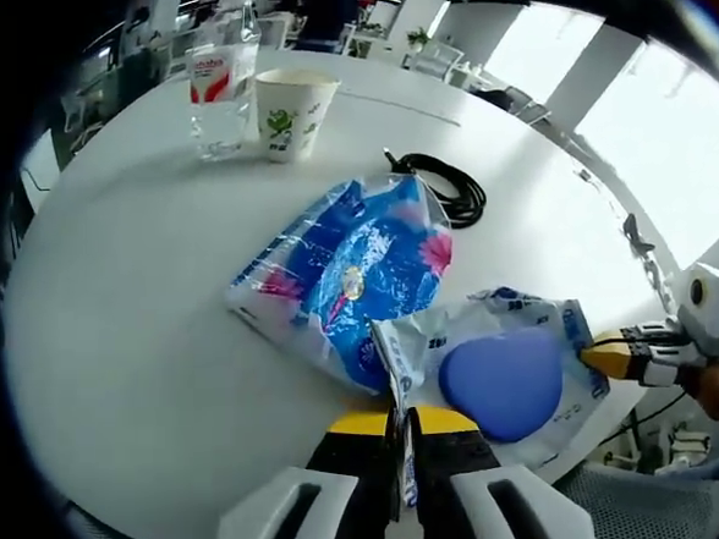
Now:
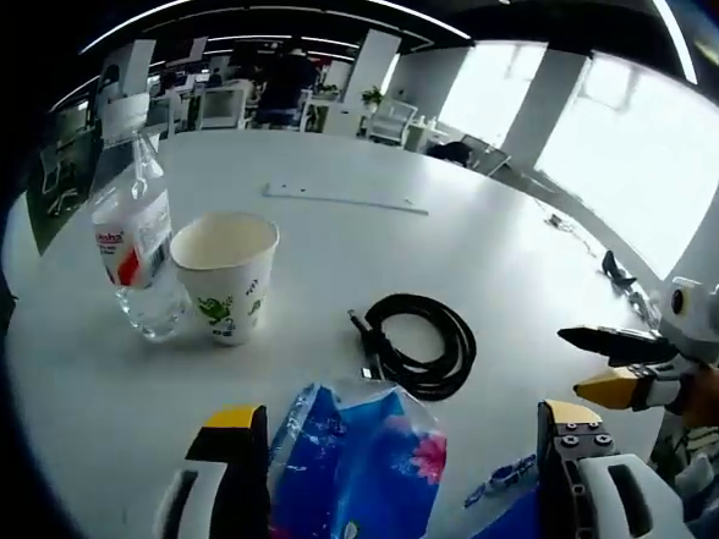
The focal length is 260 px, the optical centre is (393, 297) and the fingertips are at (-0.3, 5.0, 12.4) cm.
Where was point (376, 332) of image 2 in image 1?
[404, 166]
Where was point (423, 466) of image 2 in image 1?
[428, 257]
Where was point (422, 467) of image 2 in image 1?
[427, 257]
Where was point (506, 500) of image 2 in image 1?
[506, 322]
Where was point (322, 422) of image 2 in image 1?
[347, 204]
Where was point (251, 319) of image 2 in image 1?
[304, 139]
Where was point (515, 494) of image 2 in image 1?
[515, 321]
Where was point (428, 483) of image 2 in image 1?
[431, 271]
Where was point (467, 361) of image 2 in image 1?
[478, 210]
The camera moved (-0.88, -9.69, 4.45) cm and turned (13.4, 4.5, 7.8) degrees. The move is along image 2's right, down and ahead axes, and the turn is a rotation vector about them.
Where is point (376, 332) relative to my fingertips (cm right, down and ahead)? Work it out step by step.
Same point in image 1: (404, 166)
Lens distortion: too large to triangulate
Depth: about 20.4 cm
Right of the camera = (x - centre x) * depth / focal length = (376 - 393) * 20.4 / 260 = -1.3 cm
Down from the camera = (y - centre y) * depth / focal length = (332 - 297) * 20.4 / 260 = 2.7 cm
From the fingertips = (right, down, depth) - fingertips = (-1.3, 2.7, 20.4) - (-0.3, 5.0, 12.4) = (-1.0, -2.3, 8.0) cm
Would the fingertips close on that exact spot? no
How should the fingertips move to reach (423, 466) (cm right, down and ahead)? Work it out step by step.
Same point in image 1: (428, 257)
Lens distortion: too large to triangulate
Depth: about 14.4 cm
Right of the camera: about 2.0 cm
Down from the camera: about 11.1 cm
From the fingertips = (right, down, depth) - fingertips = (2.0, 11.1, 14.4) - (-0.3, 5.0, 12.4) = (2.3, 6.1, 2.0) cm
Would the fingertips close on that exact spot? no
